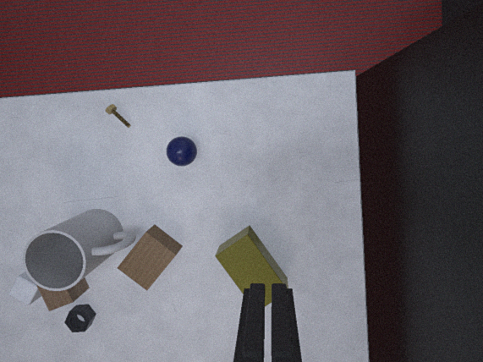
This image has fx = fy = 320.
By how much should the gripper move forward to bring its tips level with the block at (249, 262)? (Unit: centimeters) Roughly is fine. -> 28
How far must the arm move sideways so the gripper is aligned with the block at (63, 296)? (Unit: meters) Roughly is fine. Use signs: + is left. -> 0.27
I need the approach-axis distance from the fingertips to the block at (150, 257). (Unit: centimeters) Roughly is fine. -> 29
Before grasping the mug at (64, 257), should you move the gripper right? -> no
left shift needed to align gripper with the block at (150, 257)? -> yes
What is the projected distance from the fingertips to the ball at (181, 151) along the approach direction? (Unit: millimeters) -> 283
